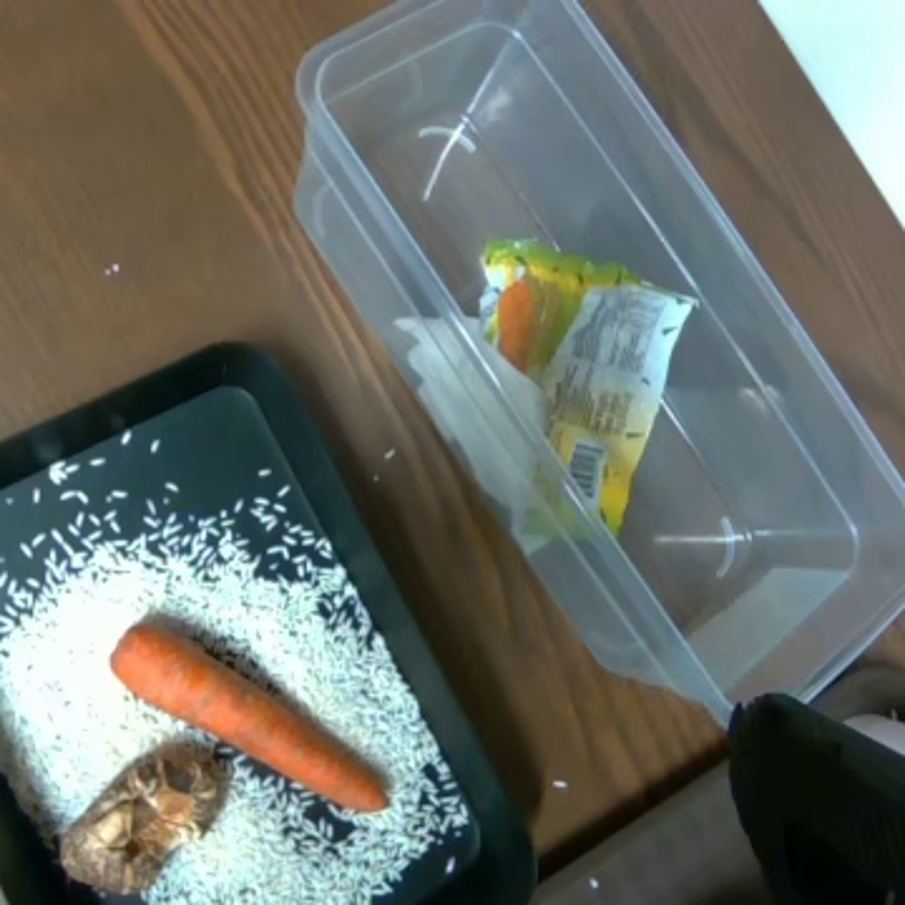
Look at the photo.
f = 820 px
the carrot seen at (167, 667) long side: 5.1 inches.
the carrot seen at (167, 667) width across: 1.0 inches.
